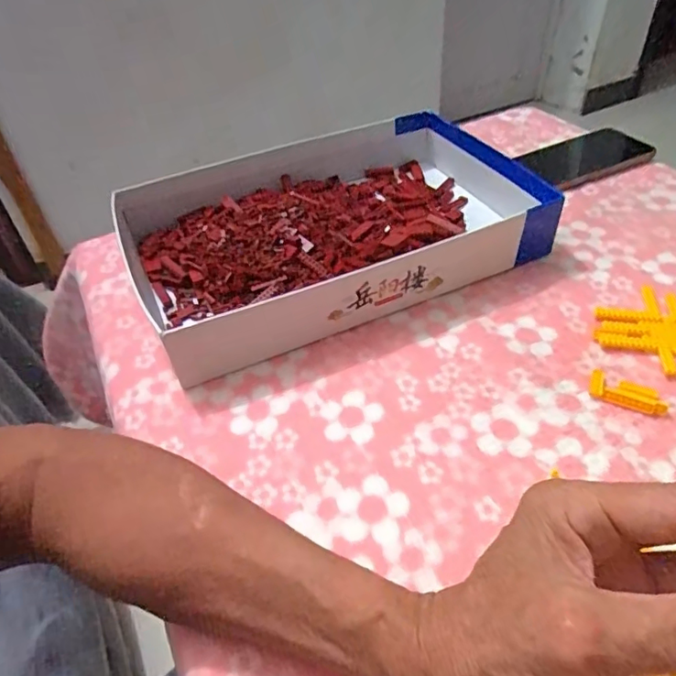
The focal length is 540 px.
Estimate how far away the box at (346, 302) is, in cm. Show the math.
Edges: (158, 337), (559, 191)
Actual size across the line of sight ~ 40.0 cm
Size in pixels = sqrt((559 - 158)**2 + (337 - 191)**2) = 427 px
Depth = focal length * actual size / size in pixels = 540 * 40.0 / 427 = 50.6 cm
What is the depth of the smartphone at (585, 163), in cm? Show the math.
Edges: (514, 160), (656, 150)
Actual size across the line of sight ~ 16.2 cm
Size in pixels = sqrt((656 - 514)**2 + (160 - 150)**2) = 142 px
Depth = focal length * actual size / size in pixels = 540 * 16.2 / 142 = 61.6 cm
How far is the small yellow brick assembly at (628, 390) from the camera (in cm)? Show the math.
Edges: (589, 380), (668, 410)
Actual size across the line of sight ~ 5.8 cm
Size in pixels = sqrt((668 - 589)**2 + (410 - 380)**2) = 85 px
Depth = focal length * actual size / size in pixels = 540 * 5.8 / 85 = 36.8 cm
